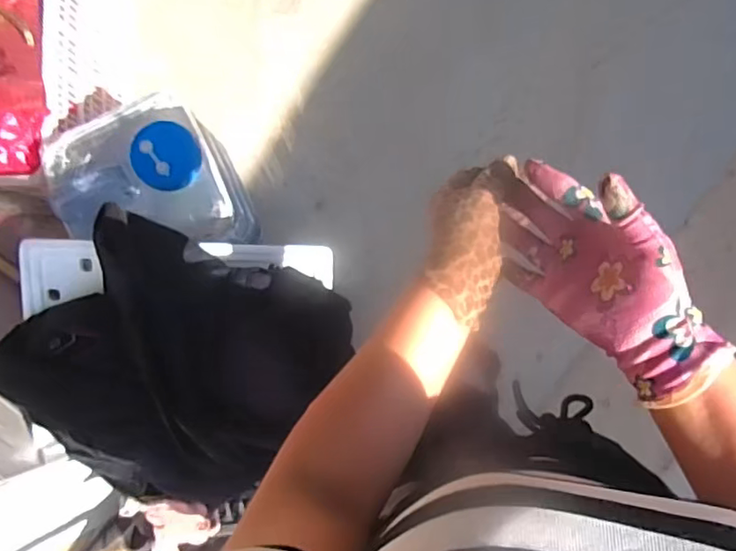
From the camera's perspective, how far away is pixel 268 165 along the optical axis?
1.298 meters

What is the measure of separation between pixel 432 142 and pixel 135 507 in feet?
3.453

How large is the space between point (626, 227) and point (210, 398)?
0.537 metres

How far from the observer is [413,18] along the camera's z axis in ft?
4.511

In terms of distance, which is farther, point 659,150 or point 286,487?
point 659,150

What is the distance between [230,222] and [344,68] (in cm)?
52.9

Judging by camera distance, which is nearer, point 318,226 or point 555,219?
point 555,219

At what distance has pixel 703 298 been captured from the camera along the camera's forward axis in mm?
1279

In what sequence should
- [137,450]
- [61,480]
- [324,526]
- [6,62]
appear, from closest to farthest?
[324,526], [137,450], [61,480], [6,62]

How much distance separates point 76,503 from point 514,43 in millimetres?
1366

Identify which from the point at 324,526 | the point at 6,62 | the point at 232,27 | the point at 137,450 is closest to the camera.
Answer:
the point at 324,526

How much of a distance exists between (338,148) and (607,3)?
729 millimetres

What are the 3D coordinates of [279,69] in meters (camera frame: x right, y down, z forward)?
(-0.193, -0.451, 1.304)

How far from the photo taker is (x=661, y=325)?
37.1 cm

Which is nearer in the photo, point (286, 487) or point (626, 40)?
point (286, 487)

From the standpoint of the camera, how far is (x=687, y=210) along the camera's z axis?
1.349m

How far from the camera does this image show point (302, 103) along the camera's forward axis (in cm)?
130.4

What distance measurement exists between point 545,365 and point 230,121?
87.6 cm

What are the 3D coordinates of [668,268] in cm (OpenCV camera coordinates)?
(19.3, -0.4, 36.3)

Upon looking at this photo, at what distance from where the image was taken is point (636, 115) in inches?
55.57

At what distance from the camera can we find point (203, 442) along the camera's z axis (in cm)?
70.8

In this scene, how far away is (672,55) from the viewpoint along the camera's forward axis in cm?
135.5

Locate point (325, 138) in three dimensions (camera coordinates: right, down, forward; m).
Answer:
(-0.094, -0.306, 1.328)
